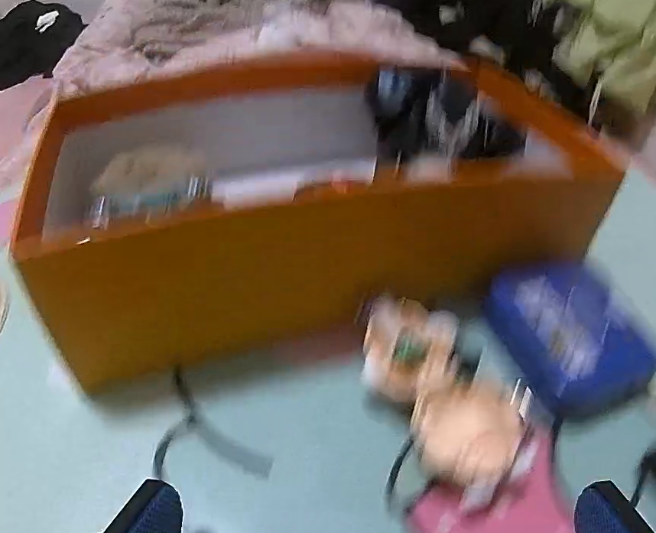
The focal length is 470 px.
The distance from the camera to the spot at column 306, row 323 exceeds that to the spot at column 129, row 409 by 25 mm.
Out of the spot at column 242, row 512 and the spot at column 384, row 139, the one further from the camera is the spot at column 384, row 139.
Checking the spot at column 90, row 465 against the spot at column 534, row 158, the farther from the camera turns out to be the spot at column 534, row 158.
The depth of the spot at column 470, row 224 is 164 mm.
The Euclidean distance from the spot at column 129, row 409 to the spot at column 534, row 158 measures 227 mm.
